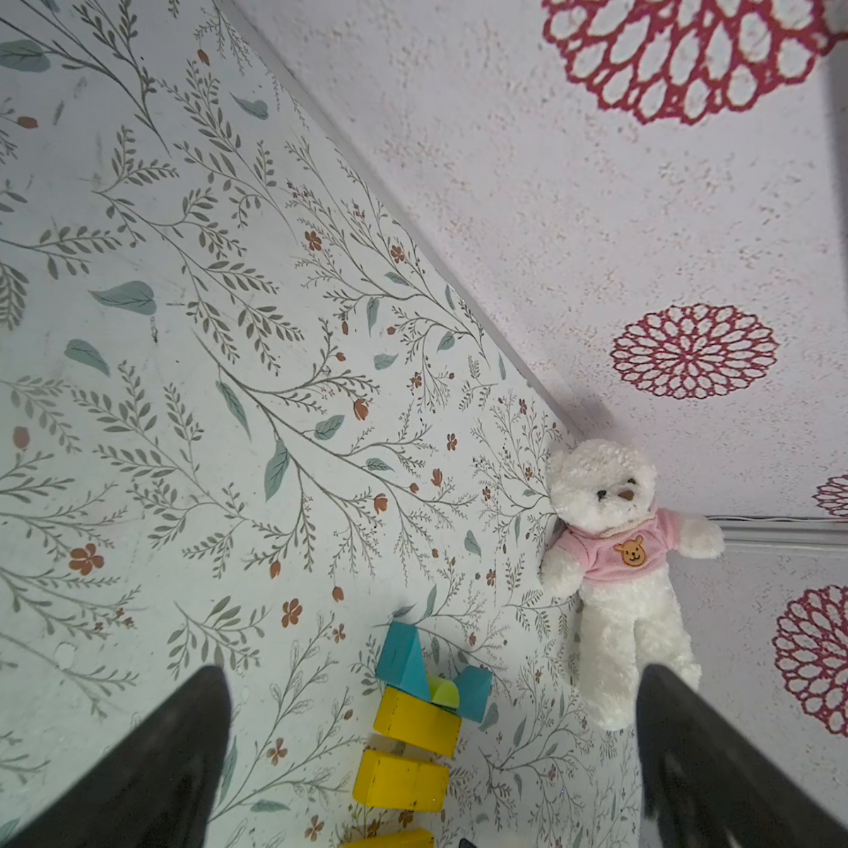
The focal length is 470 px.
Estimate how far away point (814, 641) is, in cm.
74.6
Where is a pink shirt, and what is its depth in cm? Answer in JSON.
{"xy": [625, 555], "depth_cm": 57.2}
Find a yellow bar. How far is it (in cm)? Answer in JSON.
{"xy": [409, 719], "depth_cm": 36.9}
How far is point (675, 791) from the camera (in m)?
0.084
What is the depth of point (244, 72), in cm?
34.7
